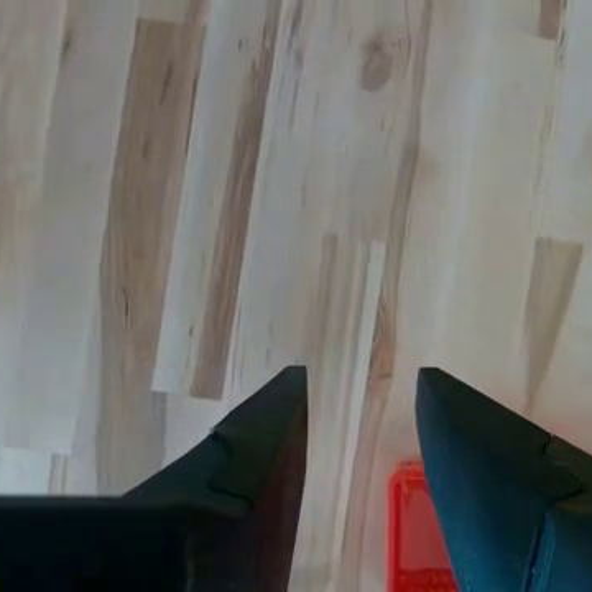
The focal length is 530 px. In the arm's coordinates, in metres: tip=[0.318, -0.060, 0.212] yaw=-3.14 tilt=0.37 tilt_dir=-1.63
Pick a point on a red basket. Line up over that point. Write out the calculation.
Red basket: pixel (420, 561)
Where the gripper would land: (332, 339)
Error right in the image ≈ 0.056 m
Error up in the image ≈ -0.142 m
Image right, in the arm's axes = (cos(yaw), sin(yaw)) = (cos(-3.14), sin(-3.14)) = (-1.000, -0.002)
Image up, in the arm's axes = (-sin(yaw), cos(yaw)) = (0.002, -1.000)
Move = error right × image right + error up × image up = 0.056 × (-1.000, -0.002) + (-0.142) × (0.002, -1.000) = (-0.056, 0.142) m
New position = tip + move = (0.318, -0.060) + (-0.056, 0.142) = (0.262, 0.082) m
Distance to move = √((-0.056)² + 0.142²) = 0.153 m
Lined up before the move (within 0.02 m)? 0.153 ≥ 0.02, so no
